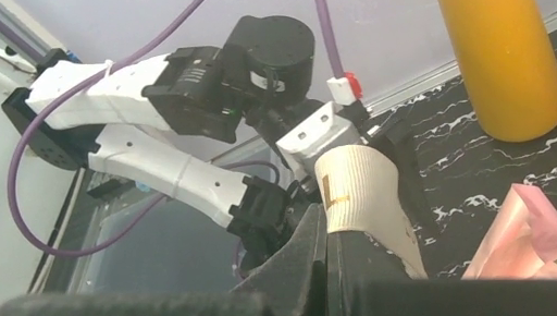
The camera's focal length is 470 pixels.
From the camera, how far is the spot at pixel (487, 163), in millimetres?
about 620 millimetres

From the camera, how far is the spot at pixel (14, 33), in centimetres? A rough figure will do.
about 79 centimetres

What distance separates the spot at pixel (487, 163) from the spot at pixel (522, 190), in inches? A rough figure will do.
about 6 inches

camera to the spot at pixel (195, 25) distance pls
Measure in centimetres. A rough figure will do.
about 82 centimetres

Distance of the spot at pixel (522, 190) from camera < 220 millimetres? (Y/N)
N

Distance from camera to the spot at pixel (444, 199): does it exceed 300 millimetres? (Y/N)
Y

